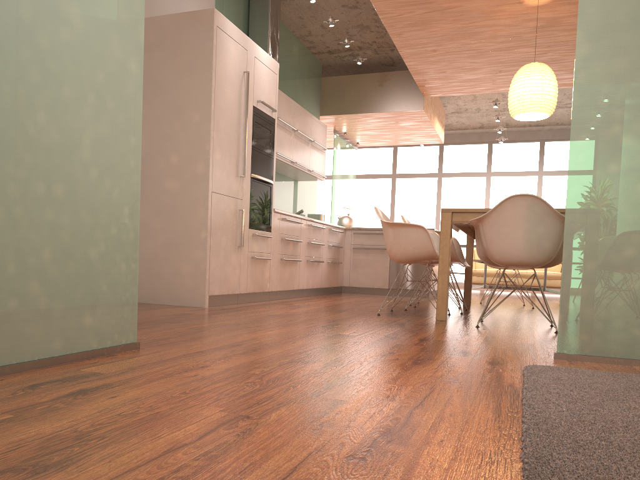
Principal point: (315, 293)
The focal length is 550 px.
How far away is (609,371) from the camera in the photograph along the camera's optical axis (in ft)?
6.60

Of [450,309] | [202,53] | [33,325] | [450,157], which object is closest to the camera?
[33,325]

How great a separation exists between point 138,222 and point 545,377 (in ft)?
5.28

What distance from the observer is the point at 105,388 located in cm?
153

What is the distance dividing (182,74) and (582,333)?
346 centimetres

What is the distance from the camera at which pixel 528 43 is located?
5820 millimetres

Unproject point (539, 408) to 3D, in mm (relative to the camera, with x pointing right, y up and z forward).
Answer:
(573, -295, 1418)

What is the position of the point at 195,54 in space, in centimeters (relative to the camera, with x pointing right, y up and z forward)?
(-93, 184, 424)

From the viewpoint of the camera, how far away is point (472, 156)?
38.8 feet

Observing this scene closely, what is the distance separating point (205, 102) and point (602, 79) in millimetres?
2860

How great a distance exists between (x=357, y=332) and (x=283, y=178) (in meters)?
4.52

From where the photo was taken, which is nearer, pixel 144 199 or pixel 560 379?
pixel 560 379

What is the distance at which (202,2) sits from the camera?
5277 millimetres

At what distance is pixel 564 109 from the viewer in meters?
10.1

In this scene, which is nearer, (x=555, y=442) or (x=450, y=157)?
(x=555, y=442)

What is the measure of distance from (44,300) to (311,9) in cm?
592

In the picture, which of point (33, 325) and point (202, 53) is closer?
point (33, 325)

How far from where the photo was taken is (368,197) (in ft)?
41.5

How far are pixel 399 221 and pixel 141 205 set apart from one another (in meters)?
8.65

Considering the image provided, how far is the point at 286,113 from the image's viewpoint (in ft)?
20.6

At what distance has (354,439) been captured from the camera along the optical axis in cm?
117

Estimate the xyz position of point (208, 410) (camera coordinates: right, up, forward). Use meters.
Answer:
(-0.26, -0.29, 1.35)

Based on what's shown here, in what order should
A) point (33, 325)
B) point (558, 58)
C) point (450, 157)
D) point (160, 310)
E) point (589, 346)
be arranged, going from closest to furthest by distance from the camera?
point (33, 325)
point (589, 346)
point (160, 310)
point (558, 58)
point (450, 157)
